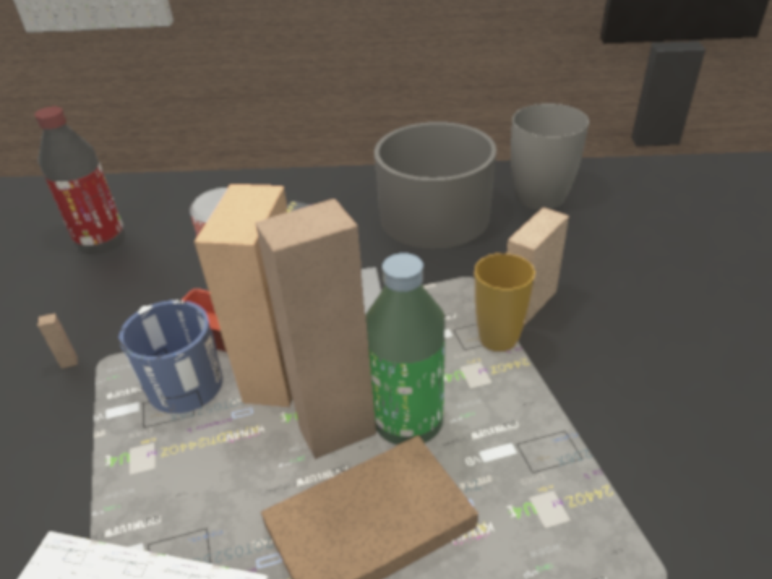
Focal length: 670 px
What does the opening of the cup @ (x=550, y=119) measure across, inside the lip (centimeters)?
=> 9 centimetres.
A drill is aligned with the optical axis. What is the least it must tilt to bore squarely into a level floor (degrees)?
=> 52°.
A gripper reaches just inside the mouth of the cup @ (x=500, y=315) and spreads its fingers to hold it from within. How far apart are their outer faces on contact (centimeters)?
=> 5 centimetres.
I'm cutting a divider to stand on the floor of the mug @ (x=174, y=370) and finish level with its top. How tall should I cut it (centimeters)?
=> 7 centimetres.
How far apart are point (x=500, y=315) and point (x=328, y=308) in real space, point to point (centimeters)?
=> 21 centimetres.
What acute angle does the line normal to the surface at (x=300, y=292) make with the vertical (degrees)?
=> 90°.
